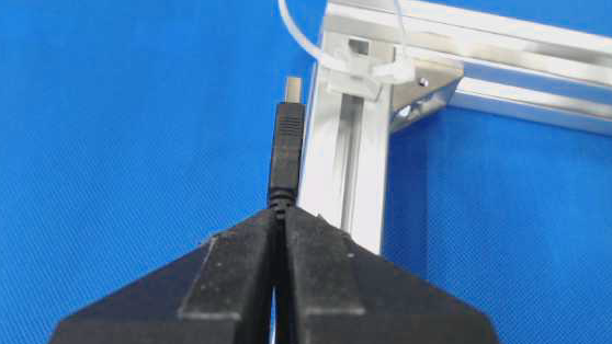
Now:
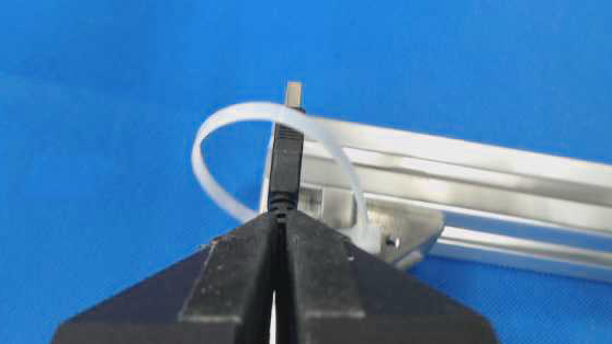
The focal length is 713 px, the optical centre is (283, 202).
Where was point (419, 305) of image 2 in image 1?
on the gripper
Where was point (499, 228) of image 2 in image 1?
[509, 79]
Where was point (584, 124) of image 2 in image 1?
[587, 15]
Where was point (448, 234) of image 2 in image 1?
[466, 86]
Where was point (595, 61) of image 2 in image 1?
out of view
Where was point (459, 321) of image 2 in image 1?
on the gripper
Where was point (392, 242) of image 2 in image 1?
[422, 84]
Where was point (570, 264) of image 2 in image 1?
[569, 115]
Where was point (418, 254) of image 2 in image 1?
[440, 101]
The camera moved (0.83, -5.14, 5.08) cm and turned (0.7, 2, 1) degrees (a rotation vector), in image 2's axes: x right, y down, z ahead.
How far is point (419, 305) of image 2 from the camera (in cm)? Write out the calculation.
Match in image 1: it moves with the camera, so can't triangulate
Depth ≈ 9.5 cm
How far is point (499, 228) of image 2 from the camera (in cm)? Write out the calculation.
Match in image 1: (509, 79)
Lens distortion: small
With the camera's turn undone = (509, 79) rotated by (-0.7, -2, -1) degrees = (479, 86)
Disparity in y = 86 - 228 = -142 px
Pixels from centre = 86 - 202 = -116 px
Depth = (focal length · move down - pixels from centre · move ahead) / disparity = (713 · (-5.14) - (-116) · 5.08) / (-142) = (-3664.82 - (-589.28)) / (-142) = -3075.54 / (-142) = 21.7 cm
